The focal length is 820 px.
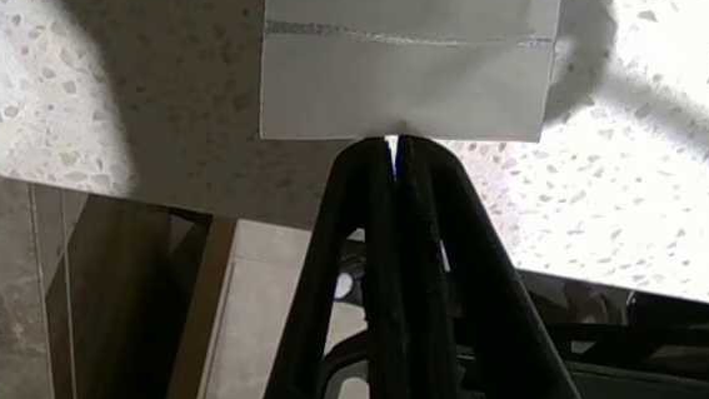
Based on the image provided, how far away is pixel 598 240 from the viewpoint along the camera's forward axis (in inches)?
9.04

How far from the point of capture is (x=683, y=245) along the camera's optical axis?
9.00 inches

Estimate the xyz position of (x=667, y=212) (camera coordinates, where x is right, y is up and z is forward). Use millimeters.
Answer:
(84, -3, 221)

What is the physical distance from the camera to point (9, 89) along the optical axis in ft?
0.665

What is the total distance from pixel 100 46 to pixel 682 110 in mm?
140

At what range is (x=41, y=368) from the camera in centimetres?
71.5

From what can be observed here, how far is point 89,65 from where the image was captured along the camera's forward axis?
0.197 metres

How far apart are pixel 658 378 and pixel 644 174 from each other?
212mm

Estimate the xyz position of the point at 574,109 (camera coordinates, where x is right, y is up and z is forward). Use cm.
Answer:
(5.3, 2.2, 19.9)

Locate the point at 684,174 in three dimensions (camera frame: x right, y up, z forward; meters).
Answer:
(0.085, 0.006, 0.212)

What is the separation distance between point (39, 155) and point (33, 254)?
17.37 inches

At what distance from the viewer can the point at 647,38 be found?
185 millimetres

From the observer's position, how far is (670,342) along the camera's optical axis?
40.1 centimetres

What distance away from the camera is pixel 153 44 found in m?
0.192

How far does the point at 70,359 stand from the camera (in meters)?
0.777

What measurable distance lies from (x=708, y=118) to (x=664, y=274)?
5.6 cm
